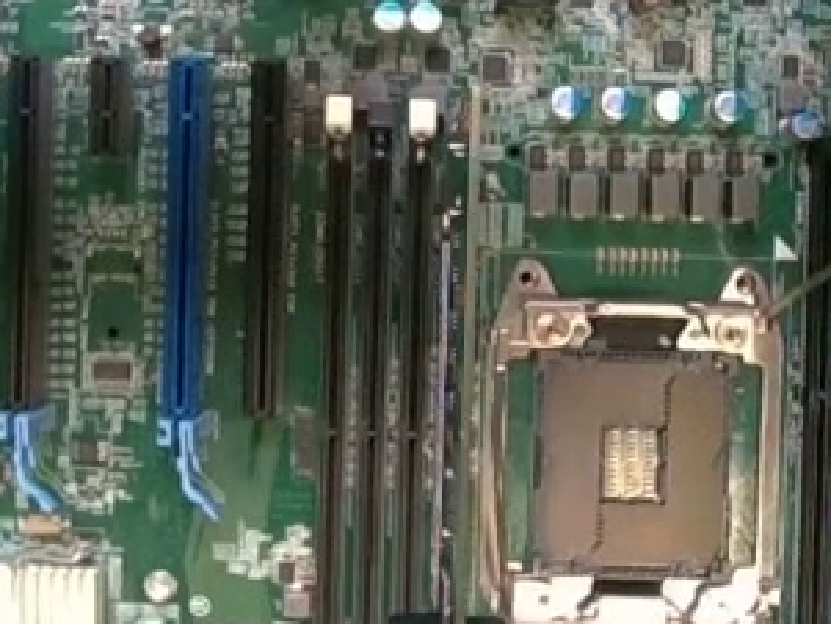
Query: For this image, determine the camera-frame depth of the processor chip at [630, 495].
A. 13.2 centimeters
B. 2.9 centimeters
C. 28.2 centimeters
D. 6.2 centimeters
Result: C.
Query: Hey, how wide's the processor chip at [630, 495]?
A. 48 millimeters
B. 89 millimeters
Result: A.
